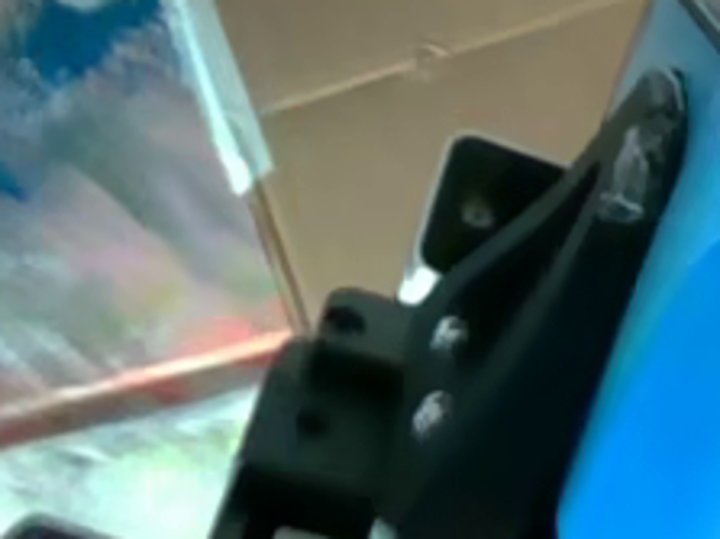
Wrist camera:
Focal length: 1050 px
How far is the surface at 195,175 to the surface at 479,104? ~242 mm
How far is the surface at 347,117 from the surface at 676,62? Best guess: 709 mm.
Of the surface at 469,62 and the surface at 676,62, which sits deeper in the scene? My answer is the surface at 469,62.
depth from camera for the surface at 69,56 Roughly 898 mm from the viewpoint.
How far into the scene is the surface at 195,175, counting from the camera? It's about 895 mm away.
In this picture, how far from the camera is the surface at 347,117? Around 854 mm.
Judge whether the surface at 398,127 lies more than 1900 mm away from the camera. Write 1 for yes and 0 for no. 0
